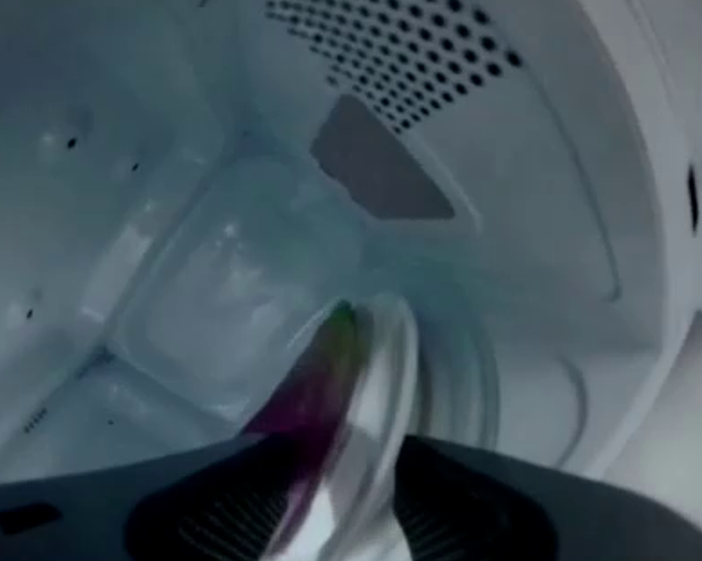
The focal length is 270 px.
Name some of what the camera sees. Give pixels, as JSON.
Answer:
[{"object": "microwave", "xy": [123, 105]}, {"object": "eggplant", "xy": [302, 406]}]

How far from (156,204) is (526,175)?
25.6cm

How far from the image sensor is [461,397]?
0.373ft

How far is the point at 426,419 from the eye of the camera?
0.389 feet

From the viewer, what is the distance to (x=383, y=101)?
0.283ft

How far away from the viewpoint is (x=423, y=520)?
7.0 cm

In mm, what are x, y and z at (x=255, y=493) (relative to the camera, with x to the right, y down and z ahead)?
(-31, 70, 72)

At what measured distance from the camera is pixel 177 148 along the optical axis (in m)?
0.185

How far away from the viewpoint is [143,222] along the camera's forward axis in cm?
20.0

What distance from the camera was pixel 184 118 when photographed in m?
0.162

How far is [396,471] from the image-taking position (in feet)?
0.338

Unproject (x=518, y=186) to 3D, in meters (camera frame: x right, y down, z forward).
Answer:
(0.050, -0.028, 0.073)
